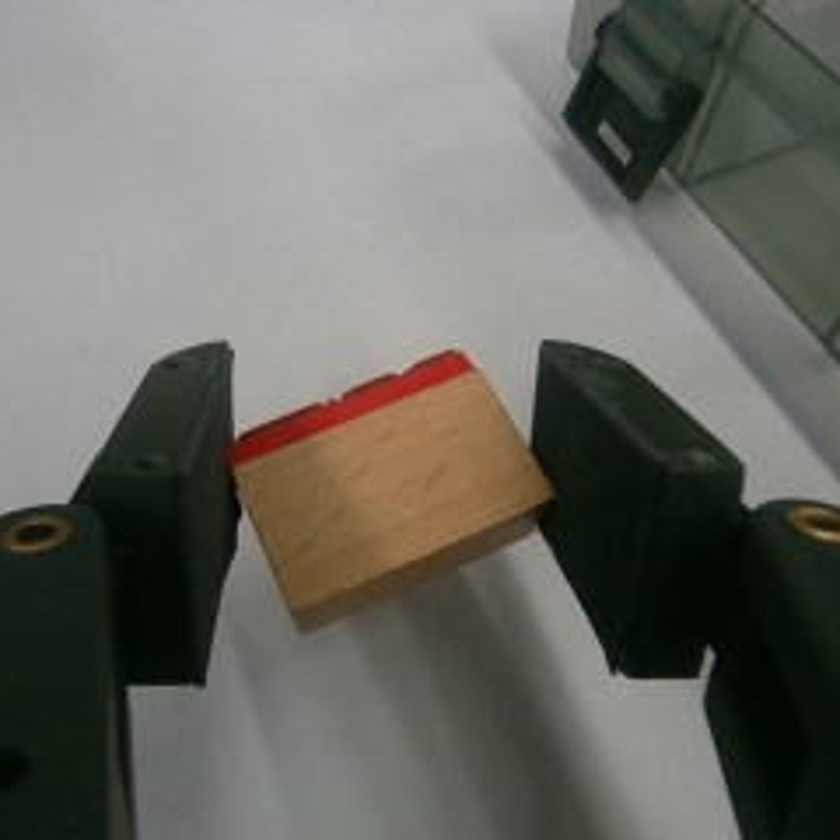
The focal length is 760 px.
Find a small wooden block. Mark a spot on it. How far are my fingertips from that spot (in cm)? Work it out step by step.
Where the fingertips would meet: at (391, 464), depth ≈ 11.2 cm
Small wooden block: at (390, 481), depth ≈ 8.9 cm
Forward = object depth − fingertip depth = 8.9 − 11.2 = -2.3 cm
Right of the fingertips ≈ -0.2 cm
Down from the fingertips ≈ 0.1 cm
Total distance = √(forward² + right² + down²) = √((-2.3)² + (-0.2)² + 0.1²) = 2.3 cm
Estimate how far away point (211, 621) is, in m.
0.085
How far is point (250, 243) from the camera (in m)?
0.163
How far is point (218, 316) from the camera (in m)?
0.154
